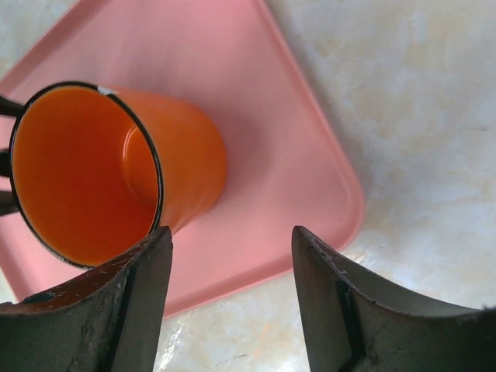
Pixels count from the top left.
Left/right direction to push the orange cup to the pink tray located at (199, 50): right.
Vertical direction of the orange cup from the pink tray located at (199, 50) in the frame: down
